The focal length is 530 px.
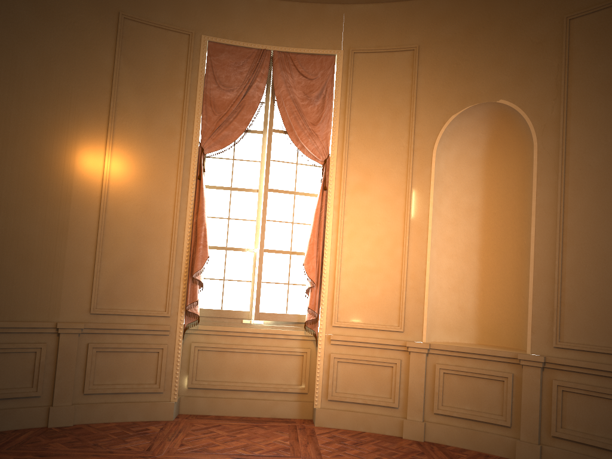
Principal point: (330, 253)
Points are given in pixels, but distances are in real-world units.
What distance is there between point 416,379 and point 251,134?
2978mm

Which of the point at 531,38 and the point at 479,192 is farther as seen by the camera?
the point at 479,192

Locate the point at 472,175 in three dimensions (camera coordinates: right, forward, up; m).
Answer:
(1.42, 5.31, 0.79)

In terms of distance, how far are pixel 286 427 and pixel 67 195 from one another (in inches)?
114

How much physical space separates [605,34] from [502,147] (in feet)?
4.21

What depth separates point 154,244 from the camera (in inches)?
198

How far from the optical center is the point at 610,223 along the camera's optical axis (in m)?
4.13

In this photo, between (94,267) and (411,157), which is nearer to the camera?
(94,267)

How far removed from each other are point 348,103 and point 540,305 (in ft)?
8.75

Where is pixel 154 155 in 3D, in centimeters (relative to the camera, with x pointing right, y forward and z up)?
(-168, 506, 94)

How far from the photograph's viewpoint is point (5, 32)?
14.4ft

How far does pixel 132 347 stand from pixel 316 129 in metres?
2.75

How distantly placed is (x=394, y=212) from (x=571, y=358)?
2.02m

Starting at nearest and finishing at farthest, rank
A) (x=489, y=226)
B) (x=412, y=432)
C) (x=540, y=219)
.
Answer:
(x=540, y=219)
(x=412, y=432)
(x=489, y=226)

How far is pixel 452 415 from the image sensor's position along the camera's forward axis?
476cm

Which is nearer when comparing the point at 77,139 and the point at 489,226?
the point at 77,139

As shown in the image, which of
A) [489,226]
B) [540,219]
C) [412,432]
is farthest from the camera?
[489,226]

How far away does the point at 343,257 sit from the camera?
5.24m

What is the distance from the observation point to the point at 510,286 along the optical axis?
5.02 m

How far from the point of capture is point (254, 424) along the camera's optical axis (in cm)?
506

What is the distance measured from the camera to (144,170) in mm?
5025

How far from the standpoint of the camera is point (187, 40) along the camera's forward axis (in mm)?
5232

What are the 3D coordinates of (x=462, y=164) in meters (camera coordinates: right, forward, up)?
(1.32, 5.31, 0.90)
